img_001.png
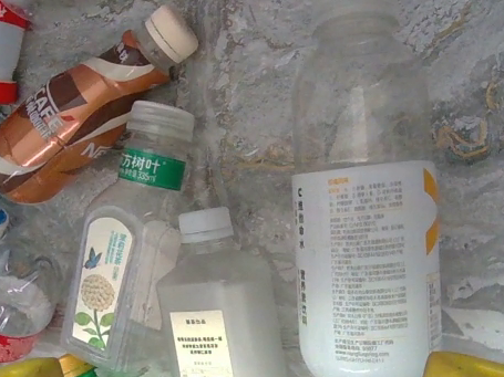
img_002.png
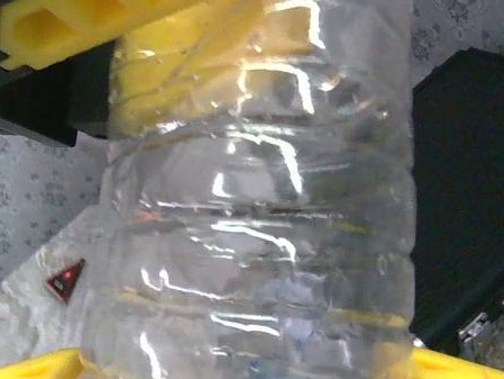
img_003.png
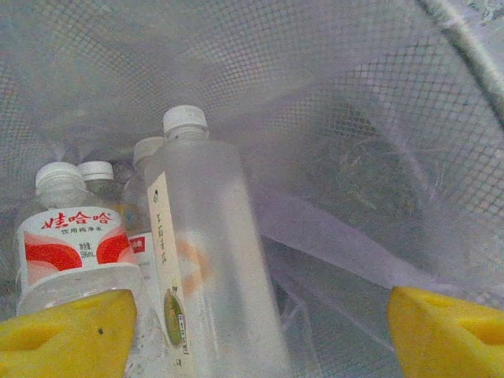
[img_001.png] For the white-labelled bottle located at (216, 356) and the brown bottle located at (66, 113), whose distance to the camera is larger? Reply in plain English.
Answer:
I think the brown bottle.
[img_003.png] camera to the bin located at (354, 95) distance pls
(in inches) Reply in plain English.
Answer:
It's 5.5 inches away.
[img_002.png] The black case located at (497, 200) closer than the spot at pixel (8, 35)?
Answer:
No
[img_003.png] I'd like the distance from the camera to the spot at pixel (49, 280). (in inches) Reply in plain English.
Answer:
It's 6.5 inches away.
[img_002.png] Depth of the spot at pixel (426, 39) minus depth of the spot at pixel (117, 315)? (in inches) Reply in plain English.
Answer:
The gap is 19.5 inches.
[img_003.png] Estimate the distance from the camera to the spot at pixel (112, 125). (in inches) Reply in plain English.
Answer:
About 8.2 inches from the camera.
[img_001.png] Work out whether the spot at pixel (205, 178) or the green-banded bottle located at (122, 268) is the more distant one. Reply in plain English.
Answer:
My answer is the spot at pixel (205, 178).
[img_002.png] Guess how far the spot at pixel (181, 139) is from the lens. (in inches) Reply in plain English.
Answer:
The spot at pixel (181, 139) sits about 2.7 inches away.
